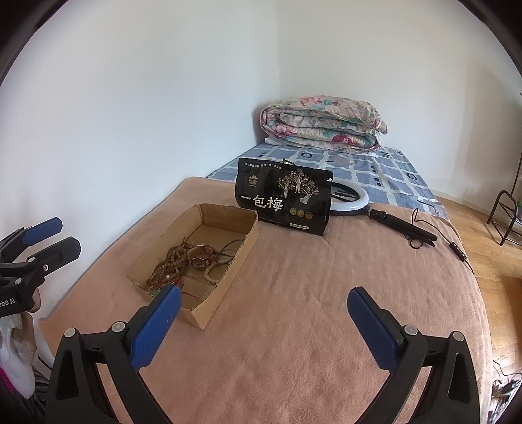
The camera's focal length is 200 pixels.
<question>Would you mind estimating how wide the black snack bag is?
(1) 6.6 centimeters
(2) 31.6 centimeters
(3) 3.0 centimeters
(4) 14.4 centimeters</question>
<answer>(4) 14.4 centimeters</answer>
